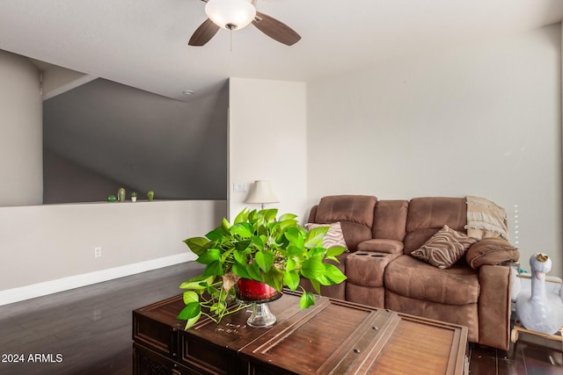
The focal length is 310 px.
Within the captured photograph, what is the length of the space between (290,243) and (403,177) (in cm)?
257

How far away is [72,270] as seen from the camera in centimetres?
349

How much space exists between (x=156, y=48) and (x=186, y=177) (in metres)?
3.66

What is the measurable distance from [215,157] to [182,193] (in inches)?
73.0

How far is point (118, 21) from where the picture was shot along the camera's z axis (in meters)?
2.49

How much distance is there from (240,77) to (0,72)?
114 inches

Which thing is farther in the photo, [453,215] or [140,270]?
[140,270]

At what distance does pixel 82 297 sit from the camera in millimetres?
3166

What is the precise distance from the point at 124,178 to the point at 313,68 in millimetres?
6032

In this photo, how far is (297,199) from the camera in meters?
4.03

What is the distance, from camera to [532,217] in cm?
274

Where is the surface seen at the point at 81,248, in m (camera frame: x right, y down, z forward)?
(-2.28, 0.69, 3.58)

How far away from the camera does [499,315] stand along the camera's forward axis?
2002mm

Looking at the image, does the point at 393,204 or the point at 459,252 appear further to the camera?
the point at 393,204

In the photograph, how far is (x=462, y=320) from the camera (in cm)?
209

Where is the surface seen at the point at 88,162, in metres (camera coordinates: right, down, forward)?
(-4.86, -0.62, 7.90)

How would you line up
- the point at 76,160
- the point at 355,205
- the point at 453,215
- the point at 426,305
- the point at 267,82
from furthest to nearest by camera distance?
the point at 76,160, the point at 267,82, the point at 355,205, the point at 453,215, the point at 426,305

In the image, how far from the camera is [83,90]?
5.29 m

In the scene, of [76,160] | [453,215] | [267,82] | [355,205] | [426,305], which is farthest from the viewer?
[76,160]

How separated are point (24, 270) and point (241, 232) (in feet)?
10.4

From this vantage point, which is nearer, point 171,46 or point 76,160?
point 171,46

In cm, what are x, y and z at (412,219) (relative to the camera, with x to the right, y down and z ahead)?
(125, 31, 301)

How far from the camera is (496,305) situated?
79.0 inches
